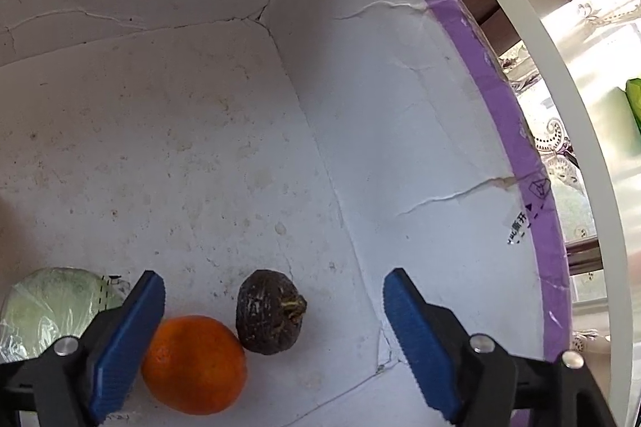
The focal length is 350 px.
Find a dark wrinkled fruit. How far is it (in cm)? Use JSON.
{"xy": [268, 319], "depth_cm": 14.0}
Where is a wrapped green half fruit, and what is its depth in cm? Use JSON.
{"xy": [52, 311], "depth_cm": 10.5}
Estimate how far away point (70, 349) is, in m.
0.07
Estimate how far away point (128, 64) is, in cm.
17.6
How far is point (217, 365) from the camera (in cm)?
11.7
